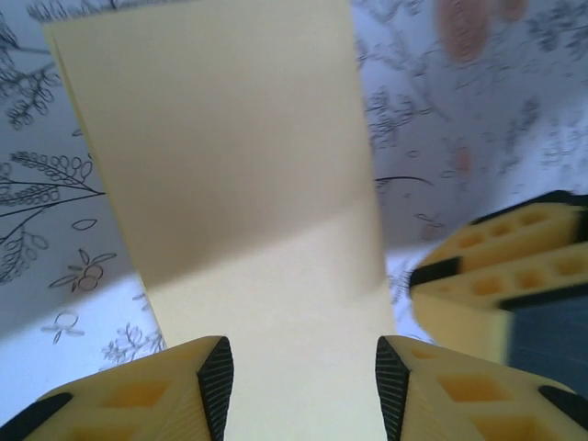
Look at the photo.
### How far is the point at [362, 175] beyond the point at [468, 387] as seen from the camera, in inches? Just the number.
3.5

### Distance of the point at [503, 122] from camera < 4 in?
no

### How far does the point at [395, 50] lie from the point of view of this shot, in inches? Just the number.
6.0

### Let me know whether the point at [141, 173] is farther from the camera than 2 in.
yes

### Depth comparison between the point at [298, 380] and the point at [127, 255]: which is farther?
point at [298, 380]

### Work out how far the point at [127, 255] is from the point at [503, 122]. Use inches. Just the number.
7.8

